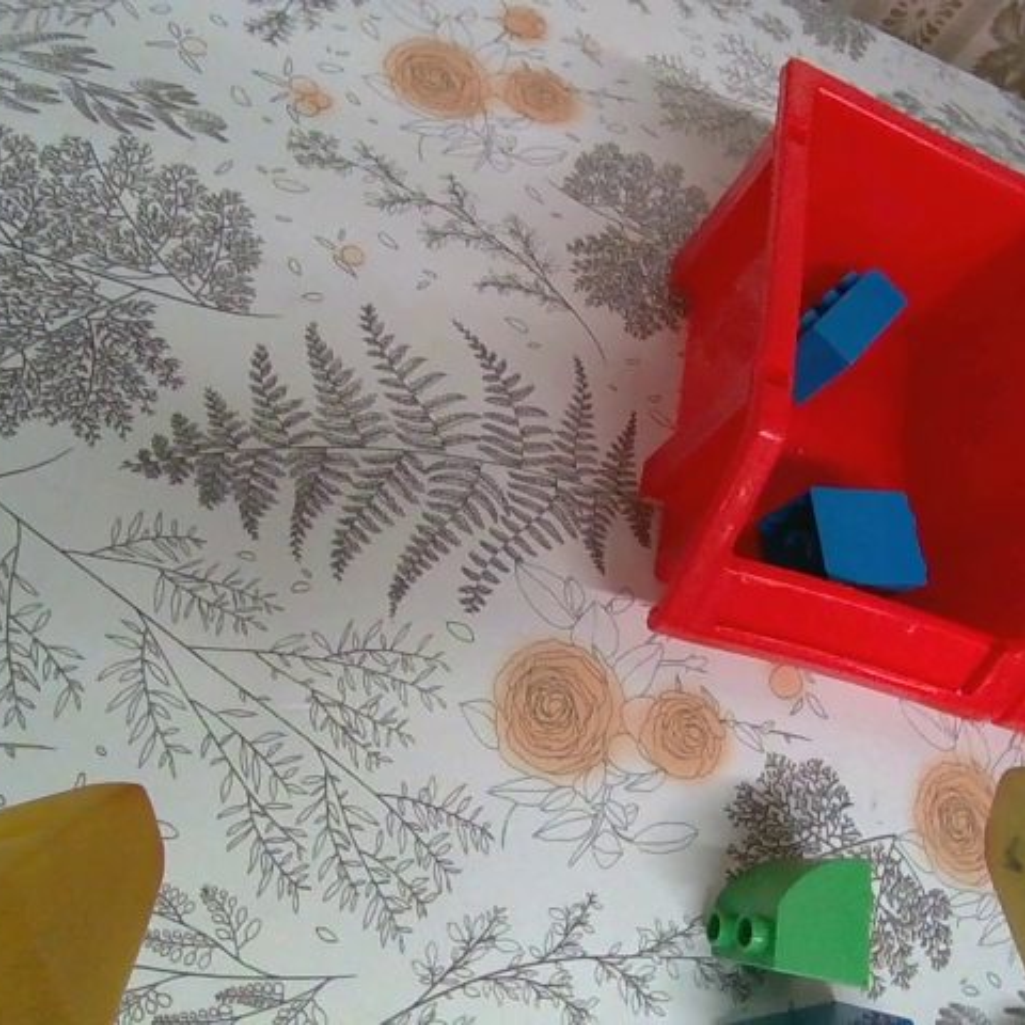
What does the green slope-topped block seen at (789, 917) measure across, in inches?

about 1.1 in

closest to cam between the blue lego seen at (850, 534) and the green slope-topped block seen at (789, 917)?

the green slope-topped block

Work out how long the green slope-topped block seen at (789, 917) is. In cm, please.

about 4.2 cm

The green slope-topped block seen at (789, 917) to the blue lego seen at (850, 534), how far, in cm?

about 11.3 cm

